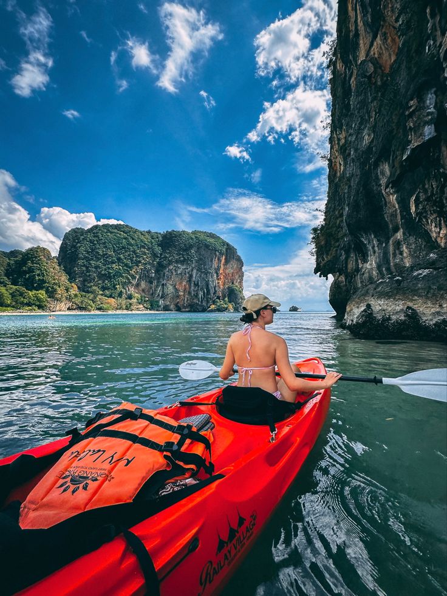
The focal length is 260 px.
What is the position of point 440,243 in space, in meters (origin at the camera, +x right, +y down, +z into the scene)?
(8.38, -2.09, 10.12)

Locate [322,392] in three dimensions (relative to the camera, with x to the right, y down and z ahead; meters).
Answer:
(1.38, 1.31, 3.63)

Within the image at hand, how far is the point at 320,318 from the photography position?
44375 mm

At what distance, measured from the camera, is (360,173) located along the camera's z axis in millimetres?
14305

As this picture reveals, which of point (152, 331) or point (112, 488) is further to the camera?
point (152, 331)

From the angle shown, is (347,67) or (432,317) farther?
(347,67)

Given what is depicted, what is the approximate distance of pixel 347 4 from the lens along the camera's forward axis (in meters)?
14.7

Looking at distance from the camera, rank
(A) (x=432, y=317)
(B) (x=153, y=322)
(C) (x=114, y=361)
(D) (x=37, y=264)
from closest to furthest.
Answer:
1. (C) (x=114, y=361)
2. (A) (x=432, y=317)
3. (B) (x=153, y=322)
4. (D) (x=37, y=264)

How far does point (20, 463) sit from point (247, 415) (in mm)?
1906

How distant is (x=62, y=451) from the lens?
1.89m

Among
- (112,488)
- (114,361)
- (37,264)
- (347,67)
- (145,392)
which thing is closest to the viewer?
(112,488)

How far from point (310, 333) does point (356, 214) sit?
300 inches

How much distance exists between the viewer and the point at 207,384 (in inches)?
226

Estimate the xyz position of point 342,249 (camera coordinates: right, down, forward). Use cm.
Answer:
(915, -374, 2014)

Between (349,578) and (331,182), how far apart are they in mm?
25627

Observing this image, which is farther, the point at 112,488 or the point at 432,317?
the point at 432,317

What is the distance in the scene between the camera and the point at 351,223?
1591 centimetres

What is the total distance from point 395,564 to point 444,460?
5.48ft

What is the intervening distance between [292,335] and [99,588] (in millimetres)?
15436

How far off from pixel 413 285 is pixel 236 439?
10.8 m

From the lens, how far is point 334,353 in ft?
29.7

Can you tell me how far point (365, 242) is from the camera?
52.1ft

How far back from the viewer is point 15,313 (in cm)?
4994
